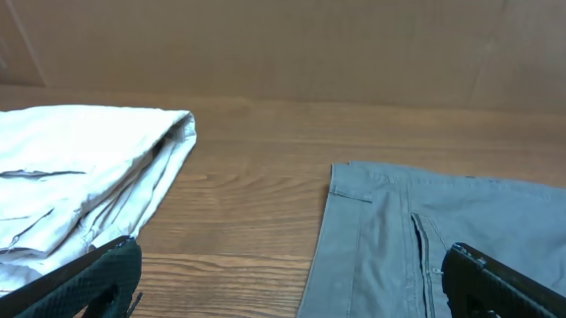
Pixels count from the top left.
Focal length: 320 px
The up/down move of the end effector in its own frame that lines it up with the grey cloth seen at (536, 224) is 16.4 centimeters down.
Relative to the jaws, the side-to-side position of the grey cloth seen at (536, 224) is 26.7 centimeters to the right.
